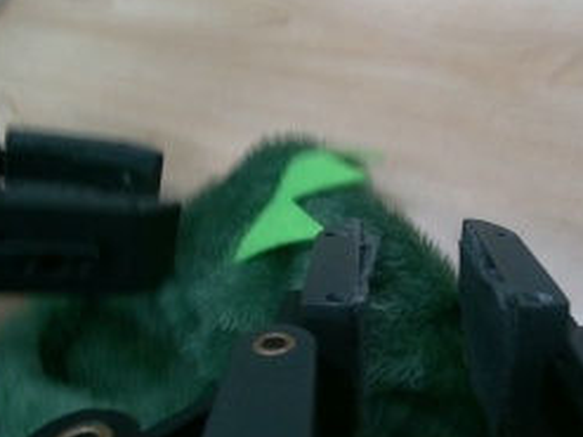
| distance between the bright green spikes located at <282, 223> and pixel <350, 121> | 7.6 cm. |
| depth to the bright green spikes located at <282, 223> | 9.8 cm. |
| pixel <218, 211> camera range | 12.0 cm. |
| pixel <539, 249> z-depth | 12.1 cm. |
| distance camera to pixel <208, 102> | 19.4 cm. |
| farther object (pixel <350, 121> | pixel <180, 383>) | Pixel <350, 121>. |
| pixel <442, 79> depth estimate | 15.6 cm. |
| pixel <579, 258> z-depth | 11.6 cm. |
